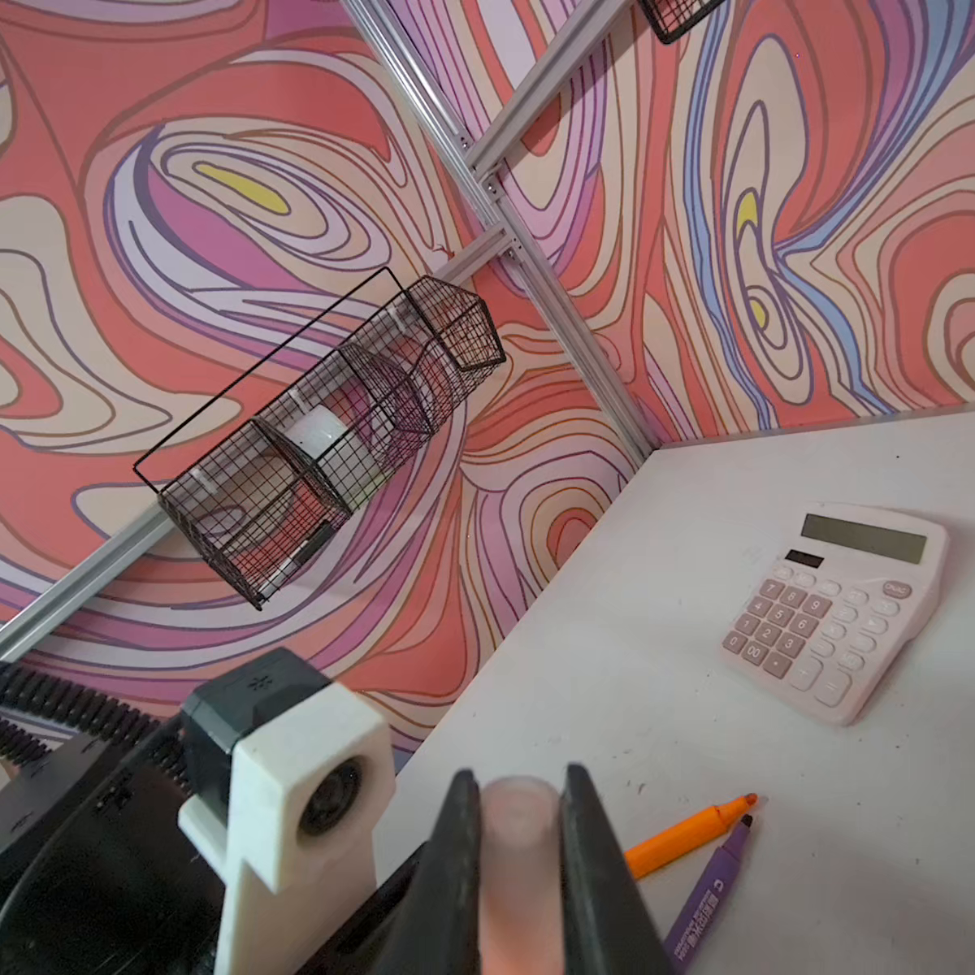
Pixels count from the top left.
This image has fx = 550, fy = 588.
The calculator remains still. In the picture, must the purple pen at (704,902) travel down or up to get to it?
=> up
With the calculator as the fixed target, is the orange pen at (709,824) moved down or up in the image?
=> up
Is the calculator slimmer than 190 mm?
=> yes
